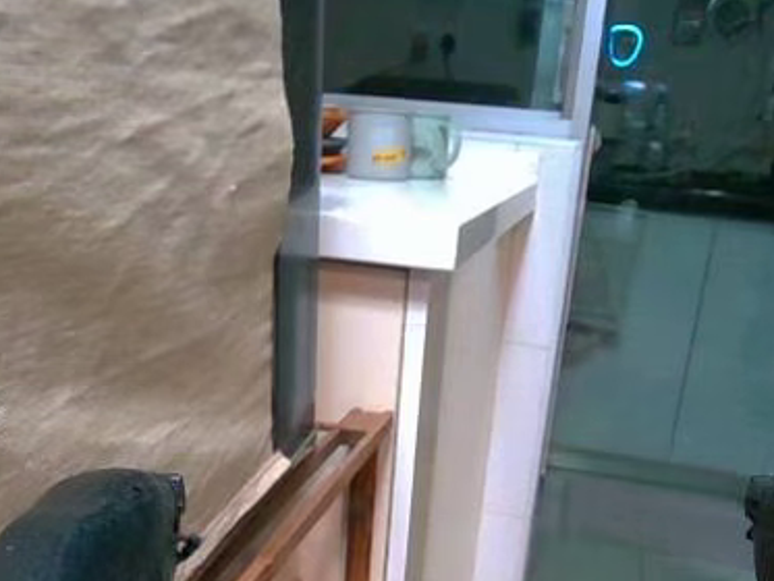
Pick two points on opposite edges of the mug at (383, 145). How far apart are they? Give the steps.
Real span ~ 6.9 cm
Edge pixels: (347, 145), (409, 145)
Span in pixels = 409 - 347 = 62 px
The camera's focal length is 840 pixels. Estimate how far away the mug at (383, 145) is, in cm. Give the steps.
Distance = focal length * real span / span in pixels = 840 * 6.9 / 62 = 93.5 cm
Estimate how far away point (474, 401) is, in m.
0.96
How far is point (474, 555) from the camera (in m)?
1.17
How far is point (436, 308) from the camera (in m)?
0.71
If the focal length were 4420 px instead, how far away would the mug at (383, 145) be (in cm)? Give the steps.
Distance = focal length * real span / span in pixels = 4420 * 6.9 / 62 = 491.9 cm
